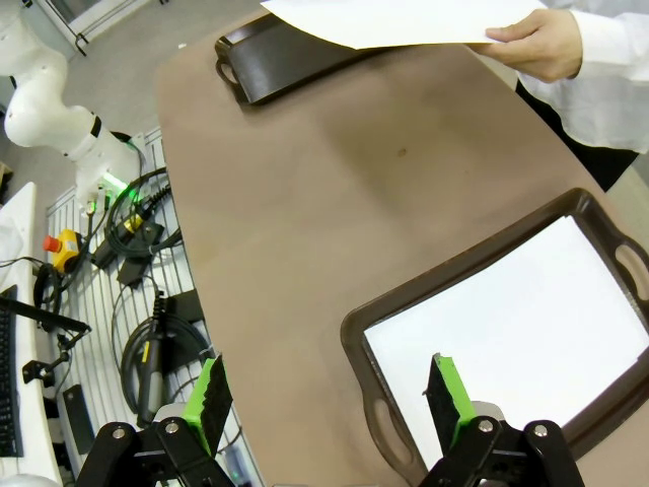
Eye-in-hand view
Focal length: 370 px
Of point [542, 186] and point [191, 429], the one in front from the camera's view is point [191, 429].
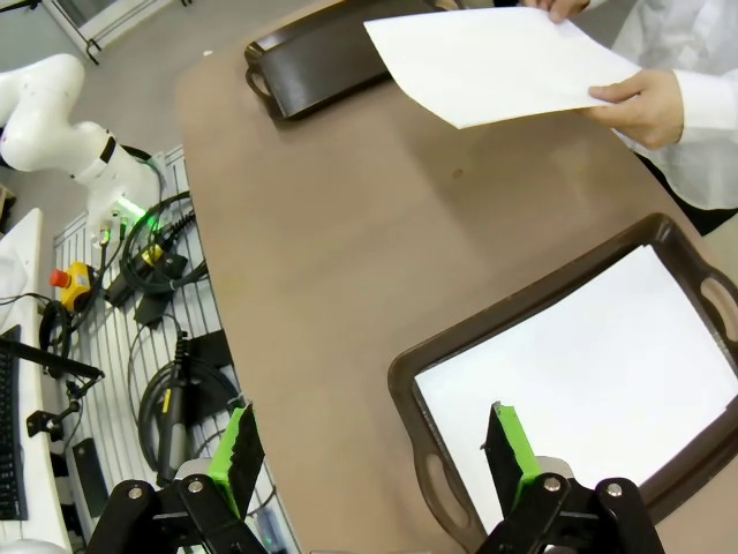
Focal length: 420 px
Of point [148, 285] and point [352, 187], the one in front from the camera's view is point [352, 187].
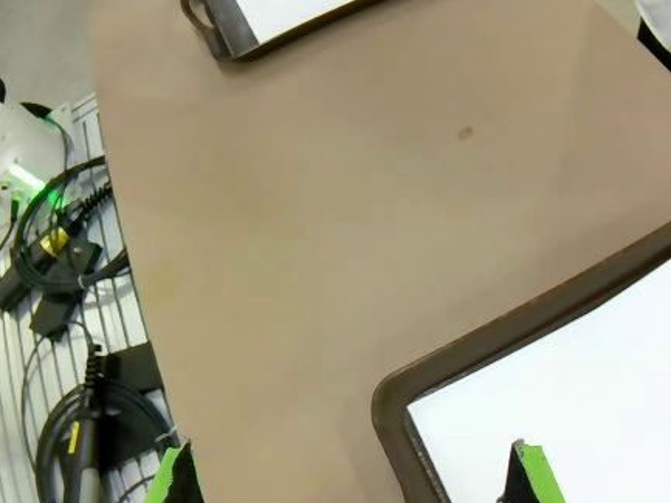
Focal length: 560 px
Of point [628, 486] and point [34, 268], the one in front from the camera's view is point [628, 486].
